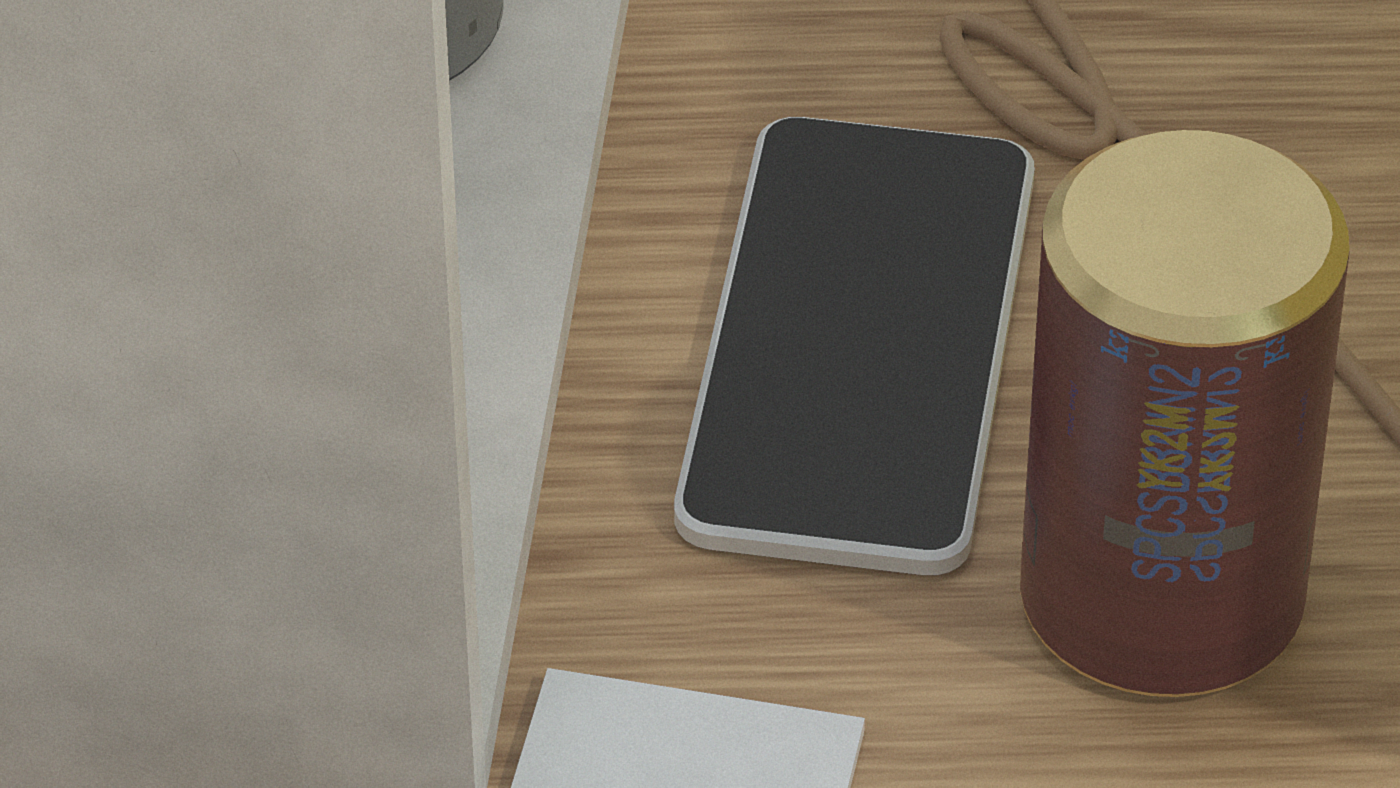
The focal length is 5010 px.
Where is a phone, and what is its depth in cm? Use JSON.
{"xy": [858, 347], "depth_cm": 121.0}
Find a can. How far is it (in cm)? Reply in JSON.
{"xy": [1179, 409], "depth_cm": 107.0}
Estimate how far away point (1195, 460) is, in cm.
108.2
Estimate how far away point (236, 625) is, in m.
1.07
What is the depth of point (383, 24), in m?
0.94
